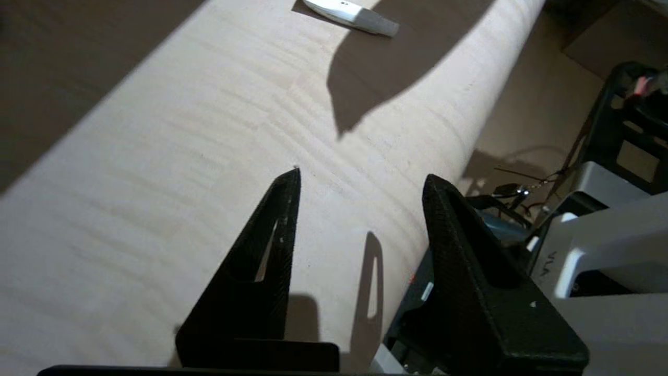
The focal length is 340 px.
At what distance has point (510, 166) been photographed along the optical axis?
1.144 m

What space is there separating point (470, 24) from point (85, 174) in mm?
279

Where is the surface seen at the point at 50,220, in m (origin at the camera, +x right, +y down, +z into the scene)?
(-0.141, 0.013, 0.168)

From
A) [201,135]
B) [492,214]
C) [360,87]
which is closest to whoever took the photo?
[201,135]

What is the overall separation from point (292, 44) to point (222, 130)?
0.077 meters

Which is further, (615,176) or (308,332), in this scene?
(615,176)

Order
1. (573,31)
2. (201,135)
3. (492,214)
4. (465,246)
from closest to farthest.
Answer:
1. (465,246)
2. (201,135)
3. (492,214)
4. (573,31)

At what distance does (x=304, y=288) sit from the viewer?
181mm

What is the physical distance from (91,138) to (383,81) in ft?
0.583

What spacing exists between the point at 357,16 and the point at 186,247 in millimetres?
184

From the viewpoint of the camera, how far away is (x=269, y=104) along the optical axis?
21.0 centimetres

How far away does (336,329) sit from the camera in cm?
17.8

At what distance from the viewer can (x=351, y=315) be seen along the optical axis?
183mm

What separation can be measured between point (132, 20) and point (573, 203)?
1.650 feet

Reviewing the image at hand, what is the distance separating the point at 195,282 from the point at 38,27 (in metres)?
0.177

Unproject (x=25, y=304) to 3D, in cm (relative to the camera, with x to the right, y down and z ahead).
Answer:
(-14.2, 5.0, 15.5)

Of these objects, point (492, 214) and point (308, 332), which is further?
point (492, 214)

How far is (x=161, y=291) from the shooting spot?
0.168m

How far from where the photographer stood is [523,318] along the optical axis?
2.84 inches

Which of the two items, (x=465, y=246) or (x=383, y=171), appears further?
(x=383, y=171)

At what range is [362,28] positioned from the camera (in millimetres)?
236

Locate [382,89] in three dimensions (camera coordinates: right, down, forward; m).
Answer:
(0.032, -0.070, 0.228)

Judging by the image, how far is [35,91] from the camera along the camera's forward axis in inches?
7.32
